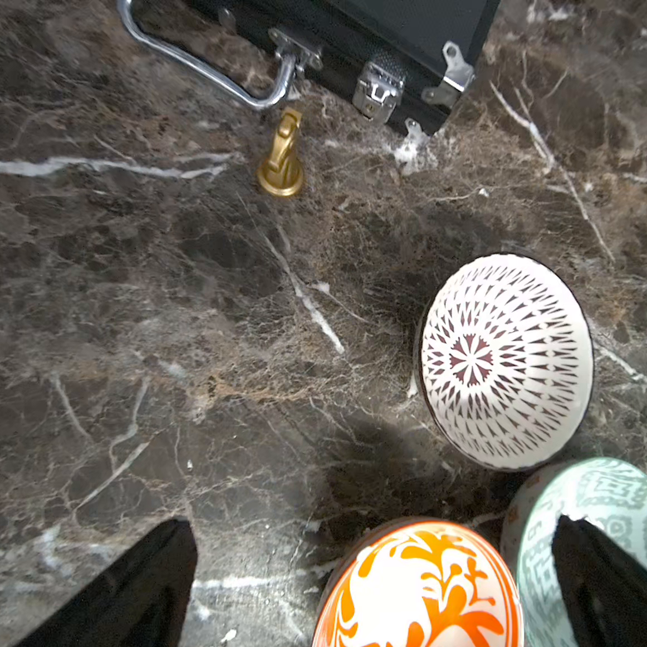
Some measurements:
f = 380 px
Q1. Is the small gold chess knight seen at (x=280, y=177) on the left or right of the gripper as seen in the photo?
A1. Should be left.

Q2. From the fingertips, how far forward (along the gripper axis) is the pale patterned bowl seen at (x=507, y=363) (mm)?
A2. Roughly 141 mm ahead of the tips.

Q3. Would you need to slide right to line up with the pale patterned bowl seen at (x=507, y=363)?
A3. yes

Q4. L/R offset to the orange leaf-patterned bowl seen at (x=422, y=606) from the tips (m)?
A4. Roughly 0.027 m right.

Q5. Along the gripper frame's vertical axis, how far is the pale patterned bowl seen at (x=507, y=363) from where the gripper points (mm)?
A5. The up/down offset of the pale patterned bowl seen at (x=507, y=363) from the tool axis, in gripper coordinates, is 41 mm down.

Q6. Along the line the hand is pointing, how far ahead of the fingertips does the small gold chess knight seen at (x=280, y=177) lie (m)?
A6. It's 0.171 m.

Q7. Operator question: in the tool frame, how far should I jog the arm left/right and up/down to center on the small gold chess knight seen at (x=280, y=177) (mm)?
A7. Move the gripper 54 mm left and 61 mm up.

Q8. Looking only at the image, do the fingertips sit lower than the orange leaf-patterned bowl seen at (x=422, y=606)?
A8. No.

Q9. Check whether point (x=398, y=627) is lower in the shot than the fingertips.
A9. Yes.

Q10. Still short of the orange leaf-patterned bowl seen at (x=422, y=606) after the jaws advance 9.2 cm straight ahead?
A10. no

